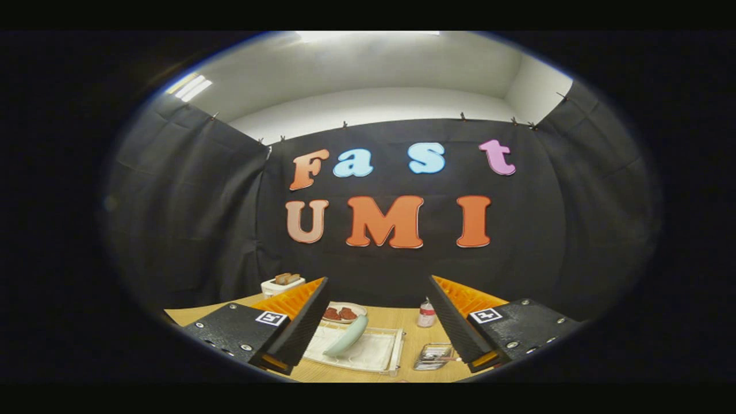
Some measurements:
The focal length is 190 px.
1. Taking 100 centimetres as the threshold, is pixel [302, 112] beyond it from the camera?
yep
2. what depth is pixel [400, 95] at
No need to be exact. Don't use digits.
one hundred forty-two centimetres
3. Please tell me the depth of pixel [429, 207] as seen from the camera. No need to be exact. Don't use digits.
eighty-four centimetres
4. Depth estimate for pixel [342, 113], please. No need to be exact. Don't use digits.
one hundred forty-one centimetres
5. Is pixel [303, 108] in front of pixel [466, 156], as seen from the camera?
nope
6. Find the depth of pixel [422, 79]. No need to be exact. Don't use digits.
one hundred thirty-four centimetres
